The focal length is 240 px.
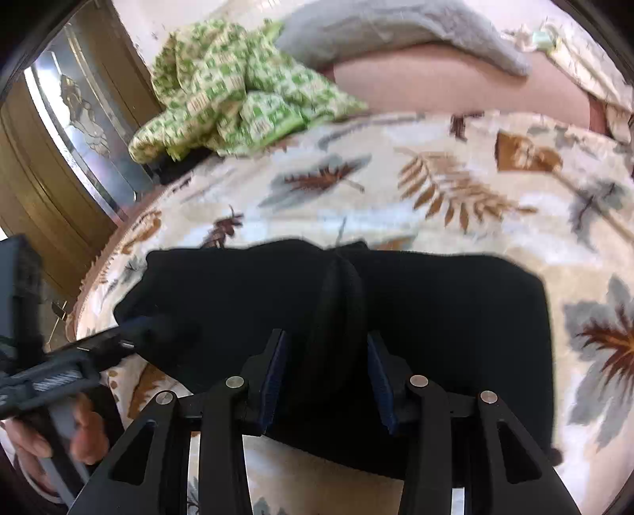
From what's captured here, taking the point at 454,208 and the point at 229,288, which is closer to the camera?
the point at 229,288

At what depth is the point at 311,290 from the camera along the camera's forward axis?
6.13 inches

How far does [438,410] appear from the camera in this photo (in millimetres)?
61

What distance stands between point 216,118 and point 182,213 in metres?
0.28

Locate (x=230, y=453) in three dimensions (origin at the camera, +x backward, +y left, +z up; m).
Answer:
(-0.047, 0.024, -0.046)

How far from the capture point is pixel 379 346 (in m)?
0.10

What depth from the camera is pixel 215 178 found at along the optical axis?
45.0 centimetres

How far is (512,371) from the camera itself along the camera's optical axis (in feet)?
0.30

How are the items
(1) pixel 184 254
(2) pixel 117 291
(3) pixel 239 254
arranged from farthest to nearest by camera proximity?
1. (2) pixel 117 291
2. (1) pixel 184 254
3. (3) pixel 239 254

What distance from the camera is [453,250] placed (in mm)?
180

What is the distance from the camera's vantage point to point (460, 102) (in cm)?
35.6

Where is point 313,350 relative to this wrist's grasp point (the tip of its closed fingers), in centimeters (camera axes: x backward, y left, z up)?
(-0.1, 0.7, -0.6)

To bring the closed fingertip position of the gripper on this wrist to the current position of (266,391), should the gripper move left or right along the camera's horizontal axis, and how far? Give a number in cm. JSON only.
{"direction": "left", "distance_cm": 2.1}

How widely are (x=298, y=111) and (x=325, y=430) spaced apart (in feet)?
1.71

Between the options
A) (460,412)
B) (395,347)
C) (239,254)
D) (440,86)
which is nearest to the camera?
(460,412)

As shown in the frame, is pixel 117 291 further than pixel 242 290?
Yes

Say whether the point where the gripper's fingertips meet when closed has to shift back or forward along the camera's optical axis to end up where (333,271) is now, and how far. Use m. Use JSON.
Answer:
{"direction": "forward", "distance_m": 0.027}

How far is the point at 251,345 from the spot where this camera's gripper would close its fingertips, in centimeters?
5.2

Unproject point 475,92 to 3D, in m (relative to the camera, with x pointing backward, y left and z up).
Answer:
(-0.323, -0.312, 0.373)

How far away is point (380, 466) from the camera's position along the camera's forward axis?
96 millimetres

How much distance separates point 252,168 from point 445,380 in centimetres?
42.7

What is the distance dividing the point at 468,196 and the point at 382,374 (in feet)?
0.69

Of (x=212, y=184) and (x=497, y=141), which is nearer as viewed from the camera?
(x=497, y=141)

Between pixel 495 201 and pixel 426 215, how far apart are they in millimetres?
77

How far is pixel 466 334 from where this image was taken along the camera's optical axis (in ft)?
0.37

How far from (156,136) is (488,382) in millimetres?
748

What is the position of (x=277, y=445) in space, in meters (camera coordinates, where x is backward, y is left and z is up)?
(-0.125, 0.029, -0.109)
